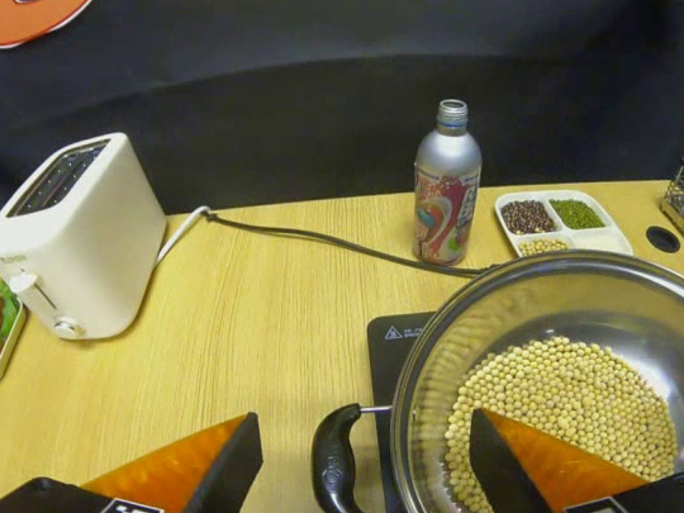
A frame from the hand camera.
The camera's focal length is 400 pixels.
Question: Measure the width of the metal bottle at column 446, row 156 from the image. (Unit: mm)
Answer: 57 mm

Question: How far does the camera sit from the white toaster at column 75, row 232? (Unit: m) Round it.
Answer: 0.27 m

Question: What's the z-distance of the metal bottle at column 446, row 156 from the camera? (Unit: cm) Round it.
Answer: 34 cm

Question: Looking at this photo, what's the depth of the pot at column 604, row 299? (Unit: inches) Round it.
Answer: 10 in

